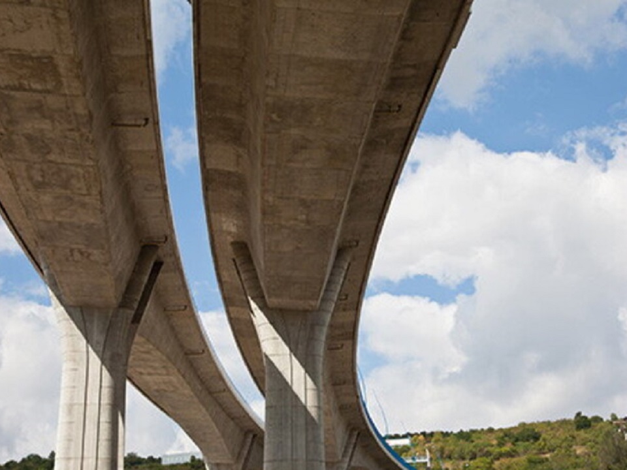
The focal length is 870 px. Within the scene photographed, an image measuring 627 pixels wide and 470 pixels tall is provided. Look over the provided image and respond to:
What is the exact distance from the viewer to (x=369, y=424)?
175ft

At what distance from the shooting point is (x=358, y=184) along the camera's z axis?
22.4 metres

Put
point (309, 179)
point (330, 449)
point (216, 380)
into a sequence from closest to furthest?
point (309, 179) < point (216, 380) < point (330, 449)

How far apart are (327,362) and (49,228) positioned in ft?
69.2

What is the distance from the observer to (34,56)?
15067 mm

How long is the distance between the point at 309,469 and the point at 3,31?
14.9 metres

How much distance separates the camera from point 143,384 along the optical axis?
4171 centimetres

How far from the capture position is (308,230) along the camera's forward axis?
68.4 ft

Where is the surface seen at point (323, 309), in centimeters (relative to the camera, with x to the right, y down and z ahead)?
(30, 217, 2536)

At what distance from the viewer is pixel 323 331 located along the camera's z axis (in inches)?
1003

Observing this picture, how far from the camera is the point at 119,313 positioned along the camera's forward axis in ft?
82.2

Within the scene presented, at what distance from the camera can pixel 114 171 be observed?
2053 cm

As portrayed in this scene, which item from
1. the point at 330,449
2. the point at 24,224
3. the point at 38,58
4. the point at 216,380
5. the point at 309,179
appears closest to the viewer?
the point at 38,58

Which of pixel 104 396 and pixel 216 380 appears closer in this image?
pixel 104 396

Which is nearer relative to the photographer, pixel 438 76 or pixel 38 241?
pixel 438 76

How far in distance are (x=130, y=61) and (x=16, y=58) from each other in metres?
2.63

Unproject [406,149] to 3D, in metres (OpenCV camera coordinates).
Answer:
(2.19, -2.01, 20.39)

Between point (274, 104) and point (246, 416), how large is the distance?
39556mm

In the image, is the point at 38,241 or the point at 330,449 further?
the point at 330,449

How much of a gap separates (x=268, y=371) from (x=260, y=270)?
10.1 ft

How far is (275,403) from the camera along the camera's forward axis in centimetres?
2500

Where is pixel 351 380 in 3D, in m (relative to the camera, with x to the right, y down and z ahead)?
(1.90, 7.26, 43.03)

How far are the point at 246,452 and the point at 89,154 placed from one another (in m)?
43.8
